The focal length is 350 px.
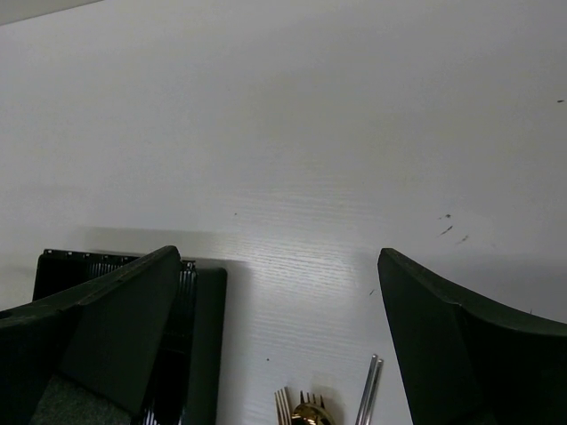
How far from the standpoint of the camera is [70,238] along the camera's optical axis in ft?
1.486

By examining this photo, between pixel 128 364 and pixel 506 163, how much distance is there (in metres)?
0.294

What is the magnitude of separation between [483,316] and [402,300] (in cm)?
4.2

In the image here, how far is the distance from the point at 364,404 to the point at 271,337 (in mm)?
98

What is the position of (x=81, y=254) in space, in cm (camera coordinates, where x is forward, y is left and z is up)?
(37.0, 21.3, -4.4)

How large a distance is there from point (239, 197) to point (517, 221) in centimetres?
24.8

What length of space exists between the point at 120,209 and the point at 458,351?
42.4 centimetres

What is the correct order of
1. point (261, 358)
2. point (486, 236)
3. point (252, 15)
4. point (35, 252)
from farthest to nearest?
point (35, 252), point (252, 15), point (261, 358), point (486, 236)

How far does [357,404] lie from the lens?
290mm

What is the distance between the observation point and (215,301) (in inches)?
13.19

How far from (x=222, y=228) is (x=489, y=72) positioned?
0.932ft

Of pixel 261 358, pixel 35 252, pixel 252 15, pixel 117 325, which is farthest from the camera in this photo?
pixel 35 252

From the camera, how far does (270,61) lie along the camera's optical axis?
374 mm

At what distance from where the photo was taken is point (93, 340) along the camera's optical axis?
0.287ft

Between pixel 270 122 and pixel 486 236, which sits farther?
pixel 270 122

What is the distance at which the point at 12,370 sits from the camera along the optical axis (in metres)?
0.063

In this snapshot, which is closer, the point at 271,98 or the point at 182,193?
the point at 271,98

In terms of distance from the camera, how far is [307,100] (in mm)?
350

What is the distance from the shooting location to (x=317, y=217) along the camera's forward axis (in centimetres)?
32.8

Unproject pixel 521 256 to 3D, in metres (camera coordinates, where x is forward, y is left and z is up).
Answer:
(0.260, -0.181, -0.034)

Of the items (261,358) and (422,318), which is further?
(261,358)

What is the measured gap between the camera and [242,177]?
0.366 metres

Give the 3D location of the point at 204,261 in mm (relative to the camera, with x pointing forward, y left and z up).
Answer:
(369, 83, -52)
